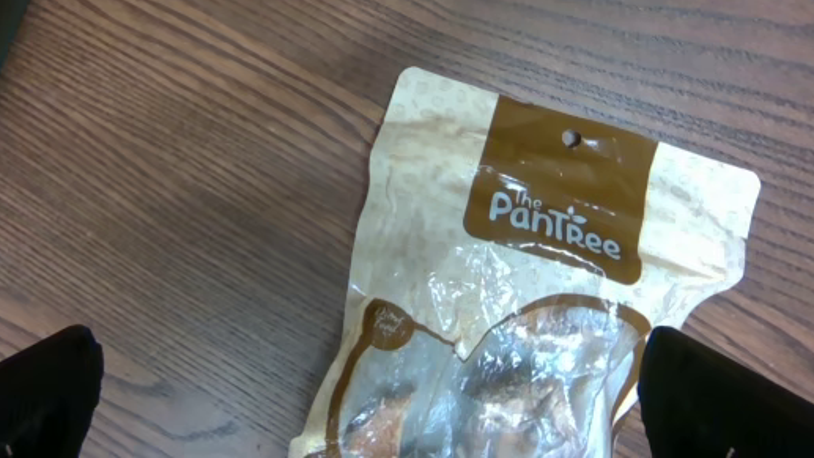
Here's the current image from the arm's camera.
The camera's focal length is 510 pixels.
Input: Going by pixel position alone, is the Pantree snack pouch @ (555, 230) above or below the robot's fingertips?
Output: above
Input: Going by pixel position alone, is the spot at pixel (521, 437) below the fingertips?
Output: yes
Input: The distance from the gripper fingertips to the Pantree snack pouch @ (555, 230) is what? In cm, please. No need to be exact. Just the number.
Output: 13
